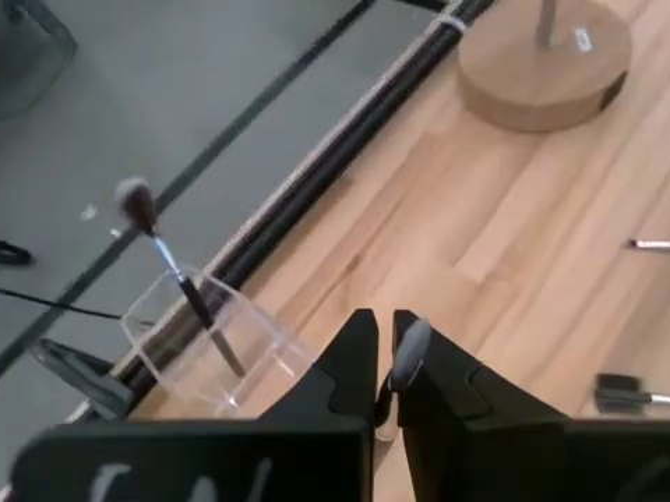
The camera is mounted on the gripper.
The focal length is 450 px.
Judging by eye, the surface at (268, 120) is 168.2 centimeters from the camera.
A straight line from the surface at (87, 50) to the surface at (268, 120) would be 115.3 centimeters long.
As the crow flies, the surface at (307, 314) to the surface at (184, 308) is 9.6 centimeters.
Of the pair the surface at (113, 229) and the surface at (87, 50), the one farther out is the surface at (87, 50).
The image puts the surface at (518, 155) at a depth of 37.3 centimeters.
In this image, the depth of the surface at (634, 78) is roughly 38.2 centimeters.
